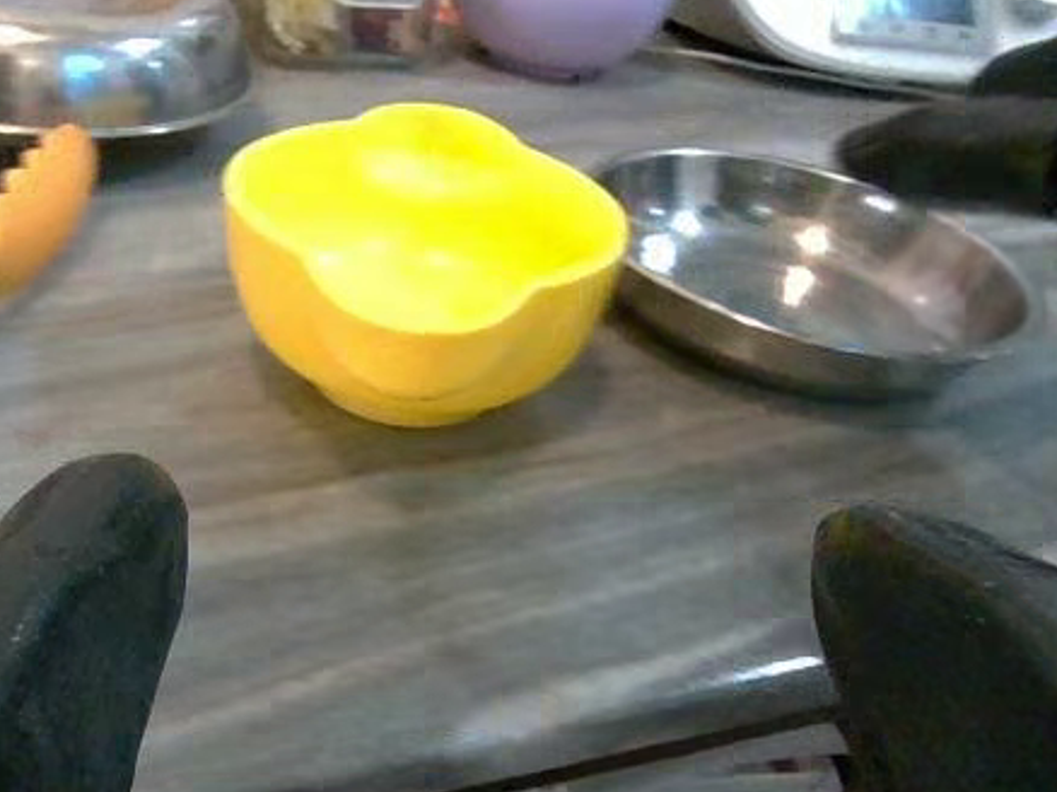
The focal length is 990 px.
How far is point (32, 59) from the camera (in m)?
0.332
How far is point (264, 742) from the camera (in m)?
0.188
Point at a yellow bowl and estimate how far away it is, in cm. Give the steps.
Position in the image: (428, 247)
Edges: (244, 307), (623, 214)
Apparent size = √((623 - 244)² + (307 - 214)²) = 390 px
Actual size ≈ 10.9 cm
Depth = focal length × actual size / apparent size = 990 × 10.9 / 390 = 27.7 cm
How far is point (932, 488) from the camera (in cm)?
27.5
